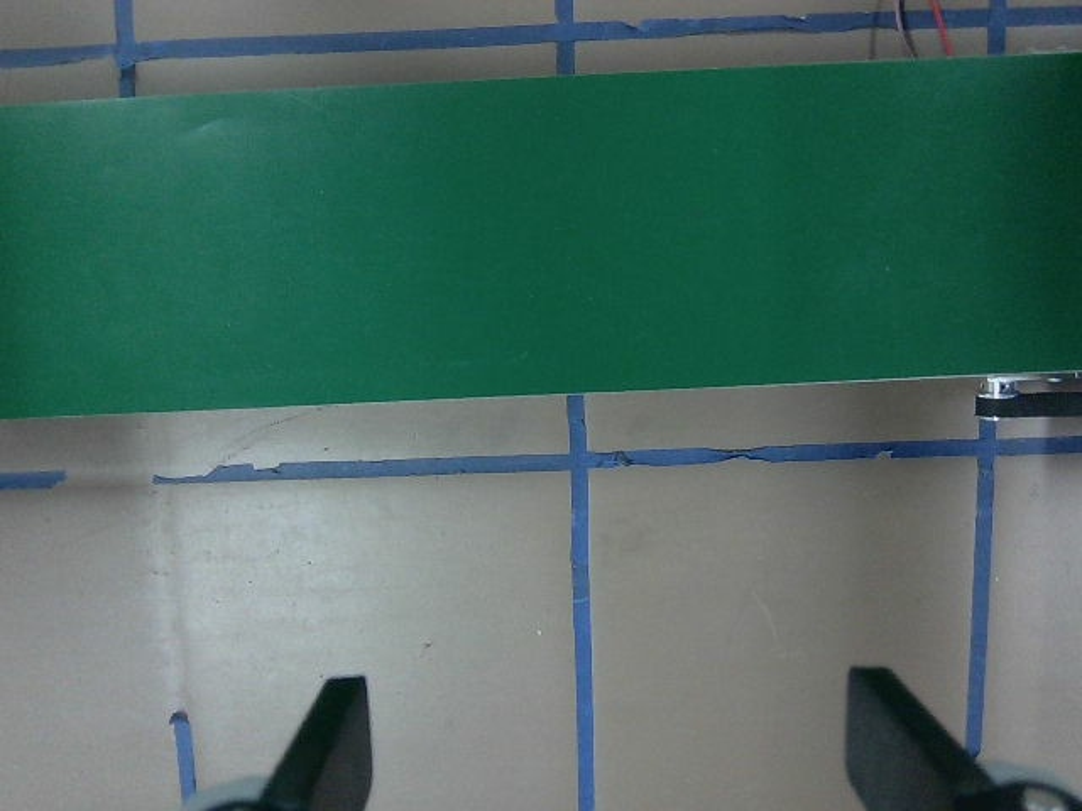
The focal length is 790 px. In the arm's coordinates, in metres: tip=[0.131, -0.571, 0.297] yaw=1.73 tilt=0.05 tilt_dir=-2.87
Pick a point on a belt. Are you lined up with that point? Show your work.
Belt: pixel (541, 237)
Spot straight below the gripper: (570, 474)
Gap right in the image ≈ -0.013 m
Gap up in the image ≈ 0.126 m
Image right, in the arm's axes = (cos(yaw), sin(yaw)) = (cos(1.73), sin(1.73)) = (-0.159, 0.987)
Image up, in the arm's axes = (-sin(yaw), cos(yaw)) = (-0.987, -0.159)
Move = gap right × image right + gap up × image up = -0.013 × (-0.159, 0.987) + 0.126 × (-0.987, -0.159) = (-0.122, -0.033) m
Goal = tip + move = (0.131, -0.571) + (-0.122, -0.033) = (0.009, -0.604) m
Distance to move = √((-0.122)² + (-0.033)²) = 0.126 m
Lined up (within 0.02 m)? 0.126 ≥ 0.02, so no
